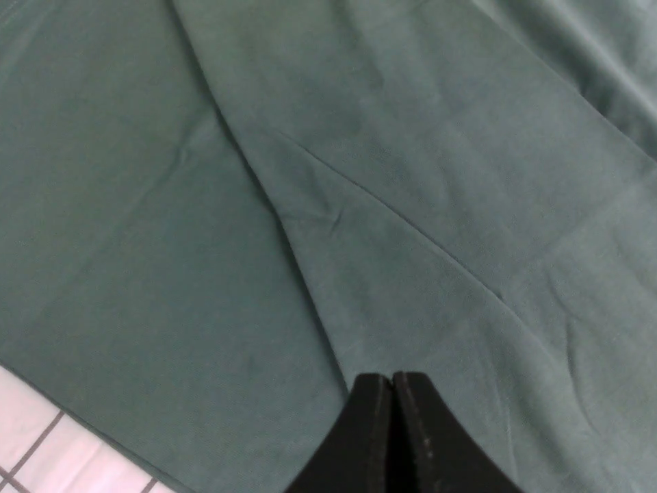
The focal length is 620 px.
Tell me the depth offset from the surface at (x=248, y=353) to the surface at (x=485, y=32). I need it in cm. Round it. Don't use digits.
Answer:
six centimetres
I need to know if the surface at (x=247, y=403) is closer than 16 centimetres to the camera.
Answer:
no
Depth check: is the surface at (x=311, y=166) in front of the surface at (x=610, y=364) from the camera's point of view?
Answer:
no
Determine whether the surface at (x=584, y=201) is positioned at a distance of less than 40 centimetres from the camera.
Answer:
yes
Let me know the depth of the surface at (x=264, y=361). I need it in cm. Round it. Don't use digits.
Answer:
twenty-six centimetres
